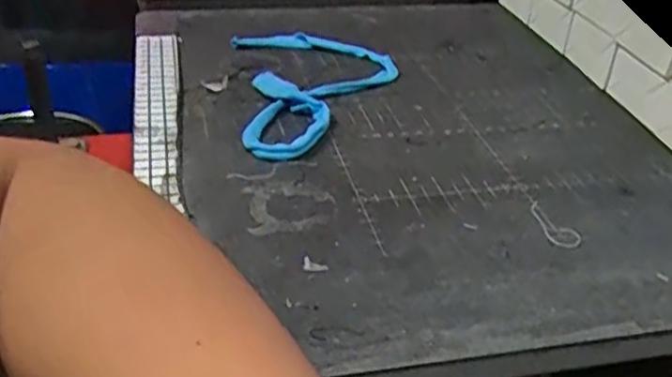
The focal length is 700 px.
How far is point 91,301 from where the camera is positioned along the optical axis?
0.220m

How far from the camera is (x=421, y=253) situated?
35.8 centimetres

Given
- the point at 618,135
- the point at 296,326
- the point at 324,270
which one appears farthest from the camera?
the point at 618,135

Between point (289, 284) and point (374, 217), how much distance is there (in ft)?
0.239

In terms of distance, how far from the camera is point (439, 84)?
53.2cm

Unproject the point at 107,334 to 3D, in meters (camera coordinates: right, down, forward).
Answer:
(-0.073, 0.046, 0.223)

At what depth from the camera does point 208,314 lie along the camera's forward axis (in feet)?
0.752

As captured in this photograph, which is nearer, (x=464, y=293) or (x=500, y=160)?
(x=464, y=293)

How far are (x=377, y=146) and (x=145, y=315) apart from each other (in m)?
0.249

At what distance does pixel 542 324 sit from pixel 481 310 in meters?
0.028

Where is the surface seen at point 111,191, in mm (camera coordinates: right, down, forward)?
(-75, 1, 233)

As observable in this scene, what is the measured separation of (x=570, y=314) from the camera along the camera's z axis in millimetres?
329

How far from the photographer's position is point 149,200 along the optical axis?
8.87 inches

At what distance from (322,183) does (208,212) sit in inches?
2.79

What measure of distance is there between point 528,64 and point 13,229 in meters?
0.438

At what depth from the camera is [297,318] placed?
1.024ft

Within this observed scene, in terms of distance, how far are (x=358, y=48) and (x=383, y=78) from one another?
0.189 ft

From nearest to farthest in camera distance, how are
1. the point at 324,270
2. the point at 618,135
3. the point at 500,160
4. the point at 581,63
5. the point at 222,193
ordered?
the point at 324,270
the point at 222,193
the point at 500,160
the point at 618,135
the point at 581,63

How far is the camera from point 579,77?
55.8cm

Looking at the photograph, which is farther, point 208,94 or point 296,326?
point 208,94

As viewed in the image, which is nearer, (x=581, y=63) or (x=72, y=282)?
(x=72, y=282)

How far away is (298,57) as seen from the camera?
553 millimetres

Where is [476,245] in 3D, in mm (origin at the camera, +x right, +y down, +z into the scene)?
(73, 30, 366)
